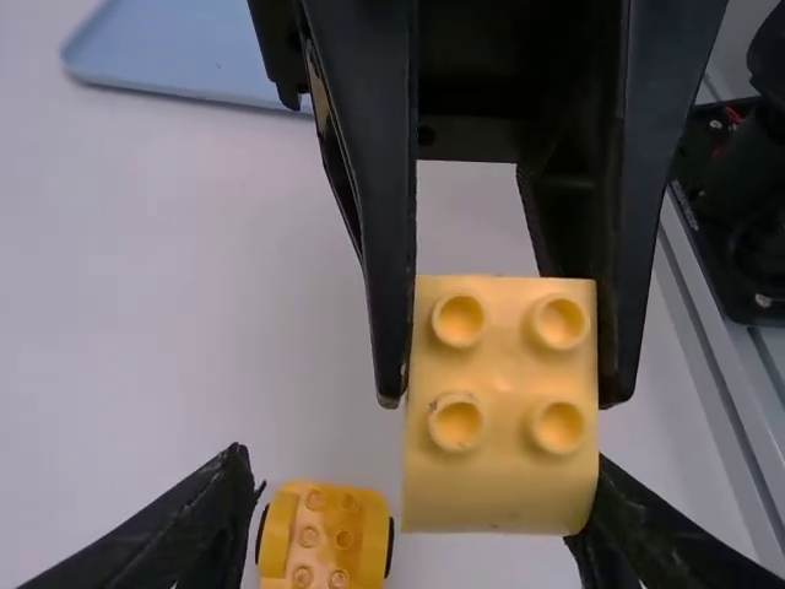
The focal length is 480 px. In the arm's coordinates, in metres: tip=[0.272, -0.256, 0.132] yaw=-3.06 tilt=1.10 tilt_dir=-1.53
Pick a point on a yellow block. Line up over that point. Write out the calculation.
Yellow block: pixel (502, 405)
Going straight down, the gripper lands at: (405, 472)
Gap right in the picture ≈ 0.013 m
Gap up in the picture ≈ 0.004 m
Picture right, in the arm's axes = (cos(yaw), sin(yaw)) = (cos(-3.06), sin(-3.06)) = (-0.997, -0.082)
Picture up, in the arm's axes = (-sin(yaw), cos(yaw)) = (0.082, -0.997)
Move = gap right × picture right + gap up × picture up = 0.013 × (-0.997, -0.082) + 0.004 × (0.082, -0.997) = (-0.013, -0.005) m
Goal = tip + move = (0.272, -0.256) + (-0.013, -0.005) = (0.259, -0.261) m
Length of the move = √((-0.013)² + (-0.005)²) = 0.014 m
Lined up before moving (within 0.02 m)? 0.014 < 0.02, so yes
